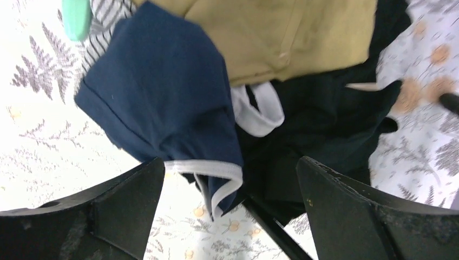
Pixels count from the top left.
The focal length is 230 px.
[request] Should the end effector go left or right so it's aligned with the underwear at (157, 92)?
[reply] left
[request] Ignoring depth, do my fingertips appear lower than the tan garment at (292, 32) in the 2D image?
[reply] yes
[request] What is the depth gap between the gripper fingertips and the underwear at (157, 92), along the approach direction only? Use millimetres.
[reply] 32 mm
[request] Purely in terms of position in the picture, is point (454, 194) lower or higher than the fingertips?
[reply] lower
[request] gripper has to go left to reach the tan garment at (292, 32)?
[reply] no
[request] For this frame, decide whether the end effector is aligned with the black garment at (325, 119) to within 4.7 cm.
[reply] no
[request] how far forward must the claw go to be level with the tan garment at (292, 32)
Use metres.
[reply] 0.123 m
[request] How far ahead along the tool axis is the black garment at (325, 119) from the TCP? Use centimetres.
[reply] 5.8 cm
